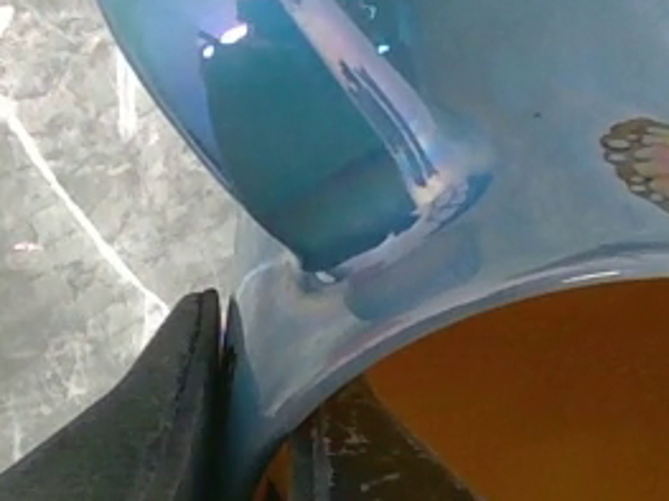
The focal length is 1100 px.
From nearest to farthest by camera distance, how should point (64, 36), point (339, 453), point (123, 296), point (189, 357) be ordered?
1. point (339, 453)
2. point (189, 357)
3. point (64, 36)
4. point (123, 296)

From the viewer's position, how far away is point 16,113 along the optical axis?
194mm

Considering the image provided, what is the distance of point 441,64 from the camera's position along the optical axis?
12.5cm

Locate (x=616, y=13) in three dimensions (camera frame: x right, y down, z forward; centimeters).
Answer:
(3.4, -2.9, 13.2)

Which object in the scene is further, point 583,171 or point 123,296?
point 123,296

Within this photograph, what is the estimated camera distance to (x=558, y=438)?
0.157m

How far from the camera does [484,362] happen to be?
0.160 meters

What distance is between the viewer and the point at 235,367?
115 millimetres

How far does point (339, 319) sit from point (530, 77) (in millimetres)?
37

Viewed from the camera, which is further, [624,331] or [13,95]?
[13,95]

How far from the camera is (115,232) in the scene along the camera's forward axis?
21.4 centimetres

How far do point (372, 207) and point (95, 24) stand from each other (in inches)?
4.20

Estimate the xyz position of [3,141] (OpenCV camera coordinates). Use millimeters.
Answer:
(-60, -20, 196)

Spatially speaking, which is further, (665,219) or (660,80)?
(660,80)

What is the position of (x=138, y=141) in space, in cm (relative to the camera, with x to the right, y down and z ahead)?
(-3.7, -2.1, 20.4)

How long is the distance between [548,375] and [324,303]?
6.7cm

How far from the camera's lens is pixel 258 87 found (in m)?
0.092

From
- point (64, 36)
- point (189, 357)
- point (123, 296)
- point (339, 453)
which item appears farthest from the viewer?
point (123, 296)

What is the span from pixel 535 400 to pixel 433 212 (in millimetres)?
67

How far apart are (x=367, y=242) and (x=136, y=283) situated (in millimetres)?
129

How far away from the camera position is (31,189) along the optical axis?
0.668ft

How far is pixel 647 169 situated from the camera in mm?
103
